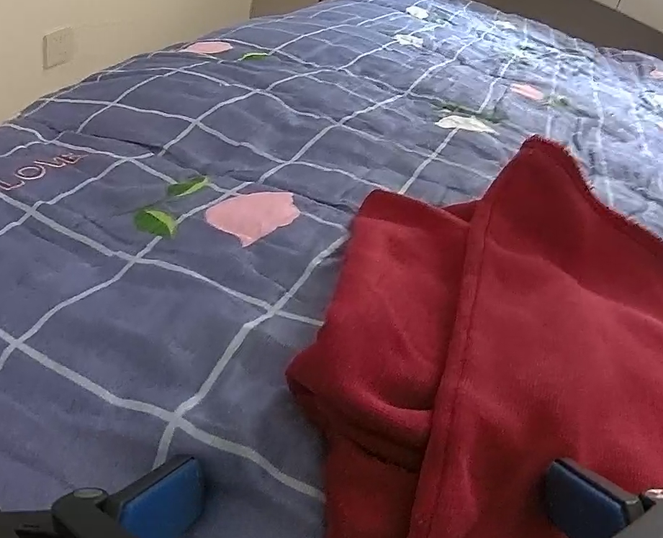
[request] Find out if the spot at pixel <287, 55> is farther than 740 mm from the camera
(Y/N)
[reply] N
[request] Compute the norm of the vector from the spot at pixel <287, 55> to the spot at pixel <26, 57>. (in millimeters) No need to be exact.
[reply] 885 mm
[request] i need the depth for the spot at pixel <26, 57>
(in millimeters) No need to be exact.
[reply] 997 mm
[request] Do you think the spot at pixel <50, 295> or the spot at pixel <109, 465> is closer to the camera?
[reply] The spot at pixel <109, 465>
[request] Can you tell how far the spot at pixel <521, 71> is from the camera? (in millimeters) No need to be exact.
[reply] 649 mm
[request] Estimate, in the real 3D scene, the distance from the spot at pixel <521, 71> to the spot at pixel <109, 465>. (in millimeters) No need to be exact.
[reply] 681 mm
